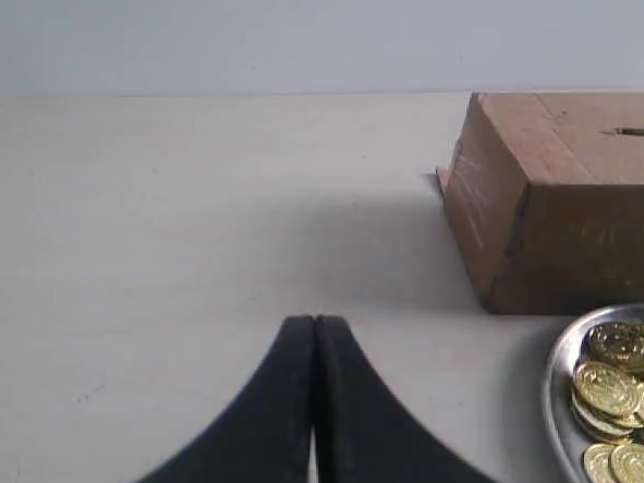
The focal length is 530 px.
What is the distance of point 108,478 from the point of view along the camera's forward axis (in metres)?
0.280

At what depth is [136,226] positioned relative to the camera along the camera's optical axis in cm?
44.5

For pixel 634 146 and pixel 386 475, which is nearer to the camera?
pixel 386 475

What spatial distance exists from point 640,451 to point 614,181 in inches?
5.75

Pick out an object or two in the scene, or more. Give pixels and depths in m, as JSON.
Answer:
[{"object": "box", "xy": [556, 208], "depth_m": 0.318}]

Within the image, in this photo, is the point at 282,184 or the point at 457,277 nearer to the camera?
the point at 457,277

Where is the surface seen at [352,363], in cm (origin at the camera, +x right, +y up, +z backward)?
(0.5, -2.1, -9.5)

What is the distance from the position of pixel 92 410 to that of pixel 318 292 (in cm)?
16.0

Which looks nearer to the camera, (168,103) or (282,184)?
(282,184)

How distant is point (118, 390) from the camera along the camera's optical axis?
32.0cm

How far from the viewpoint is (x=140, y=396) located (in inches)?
12.49

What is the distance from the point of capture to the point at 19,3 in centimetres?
57.5

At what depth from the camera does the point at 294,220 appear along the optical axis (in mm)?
454

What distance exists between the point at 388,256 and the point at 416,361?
0.100 m

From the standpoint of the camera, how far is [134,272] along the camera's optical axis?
0.401 metres

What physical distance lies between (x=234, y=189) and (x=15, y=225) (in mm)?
182

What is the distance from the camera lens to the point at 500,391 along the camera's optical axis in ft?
1.067

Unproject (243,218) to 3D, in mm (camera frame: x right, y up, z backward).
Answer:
(-67, 20, -456)
